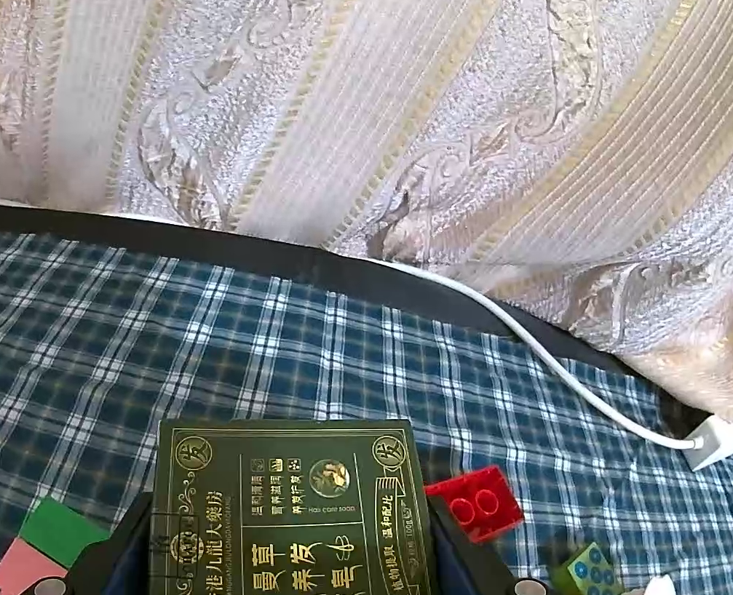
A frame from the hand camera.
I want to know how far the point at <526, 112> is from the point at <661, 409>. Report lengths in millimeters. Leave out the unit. 280
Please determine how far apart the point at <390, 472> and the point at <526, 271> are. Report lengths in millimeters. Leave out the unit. 256
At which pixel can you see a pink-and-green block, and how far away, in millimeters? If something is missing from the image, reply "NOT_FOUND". <46, 547>, 98 millimeters
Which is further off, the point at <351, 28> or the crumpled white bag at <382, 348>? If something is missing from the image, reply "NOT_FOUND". NOT_FOUND
